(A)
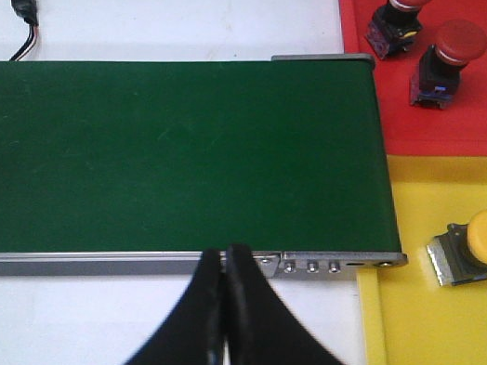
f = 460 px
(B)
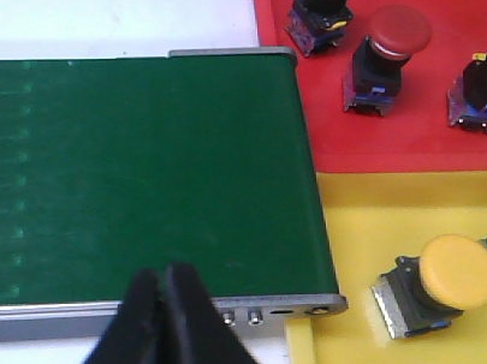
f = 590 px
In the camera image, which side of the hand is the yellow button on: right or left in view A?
right
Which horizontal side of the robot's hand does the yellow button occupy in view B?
right
